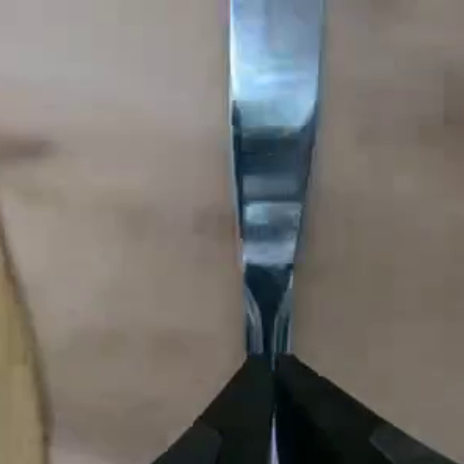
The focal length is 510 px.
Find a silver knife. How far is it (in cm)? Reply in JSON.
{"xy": [275, 33], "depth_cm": 10.5}
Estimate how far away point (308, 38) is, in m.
0.104
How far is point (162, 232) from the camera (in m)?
0.120
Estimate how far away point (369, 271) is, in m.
0.115
